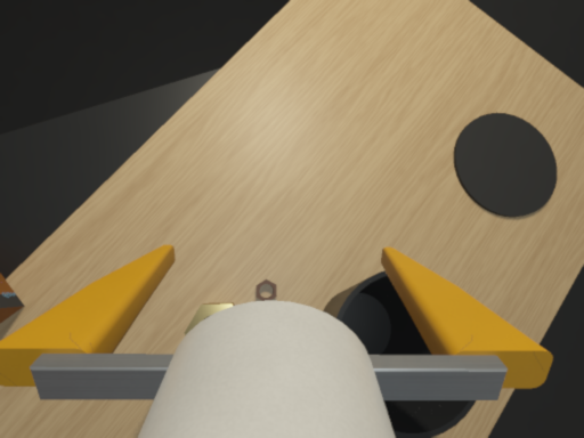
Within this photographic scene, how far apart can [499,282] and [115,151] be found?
0.349m

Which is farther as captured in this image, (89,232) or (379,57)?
(379,57)

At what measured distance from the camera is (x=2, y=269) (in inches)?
9.93

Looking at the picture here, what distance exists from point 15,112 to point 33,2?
34.0 centimetres

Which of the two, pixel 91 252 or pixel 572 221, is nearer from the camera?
pixel 91 252

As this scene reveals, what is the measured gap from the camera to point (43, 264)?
0.256 m

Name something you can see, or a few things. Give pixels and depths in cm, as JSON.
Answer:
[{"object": "nut", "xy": [274, 290], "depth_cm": 26.3}, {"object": "coaster", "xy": [505, 164], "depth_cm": 31.2}]

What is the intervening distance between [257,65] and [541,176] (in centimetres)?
28.6

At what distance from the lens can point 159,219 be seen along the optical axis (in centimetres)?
27.2

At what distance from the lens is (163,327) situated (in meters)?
0.256

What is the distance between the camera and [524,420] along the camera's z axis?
10.78 inches

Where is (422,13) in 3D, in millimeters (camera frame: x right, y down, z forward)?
(133, -210, 340)

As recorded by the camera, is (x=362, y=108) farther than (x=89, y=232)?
Yes

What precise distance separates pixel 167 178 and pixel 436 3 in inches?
12.68

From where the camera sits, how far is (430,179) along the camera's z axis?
305mm

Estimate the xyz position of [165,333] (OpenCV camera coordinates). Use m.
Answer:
(-0.097, 0.088, 0.256)

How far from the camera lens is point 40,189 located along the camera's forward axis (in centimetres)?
26.6

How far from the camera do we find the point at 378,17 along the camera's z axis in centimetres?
33.3
